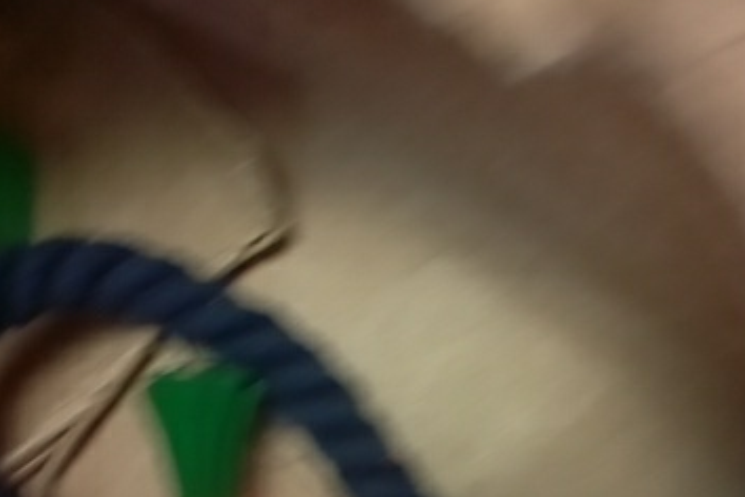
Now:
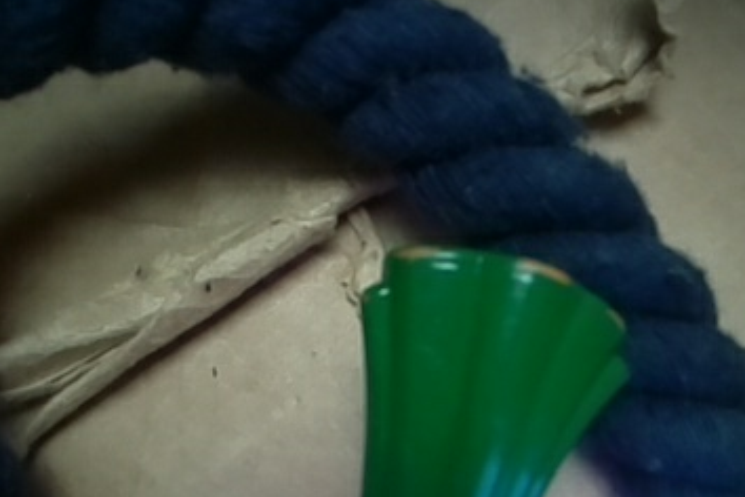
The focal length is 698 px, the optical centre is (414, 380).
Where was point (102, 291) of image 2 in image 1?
[55, 406]
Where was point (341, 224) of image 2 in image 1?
[154, 346]
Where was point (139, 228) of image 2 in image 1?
[64, 371]
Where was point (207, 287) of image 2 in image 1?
[101, 390]
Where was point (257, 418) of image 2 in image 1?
[141, 446]
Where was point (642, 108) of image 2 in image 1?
[285, 244]
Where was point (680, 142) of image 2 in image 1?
[307, 256]
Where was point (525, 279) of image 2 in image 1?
[192, 376]
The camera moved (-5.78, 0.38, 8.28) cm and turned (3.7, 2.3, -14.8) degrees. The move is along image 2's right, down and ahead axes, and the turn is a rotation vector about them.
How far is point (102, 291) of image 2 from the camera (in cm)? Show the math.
Same point in image 1: (55, 406)
Lens distortion: small
Corrected for the turn = (55, 406) rotated by (-3.7, -2.3, 14.8) degrees = (19, 353)
Disparity in x = 19 − 102 = -83 px
Pixels from centre = 19 − 414 = -395 px
Depth = (focal length × move right − pixels from centre × move ahead) ÷ disparity = (698 × (-5.78) − (-395) × 8.28) ÷ (-83) = (-4034.44 − (-3270.6)) ÷ (-83) = -763.84 ÷ (-83) = 9.2 cm
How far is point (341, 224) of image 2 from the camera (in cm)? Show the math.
Same point in image 1: (154, 346)
Lens distortion: small
Corrected for the turn = (154, 346) rotated by (-3.7, -2.3, 14.8) degrees = (135, 321)
Disparity in x = 135 − 341 = -206 px
Pixels from centre = 135 − 414 = -279 px
Depth = (focal length × move right − pixels from centre × move ahead) ÷ disparity = (698 × (-5.78) − (-279) × 8.28) ÷ (-206) = (-4034.44 − (-2310.12)) ÷ (-206) = -1724.32 ÷ (-206) = 8.4 cm
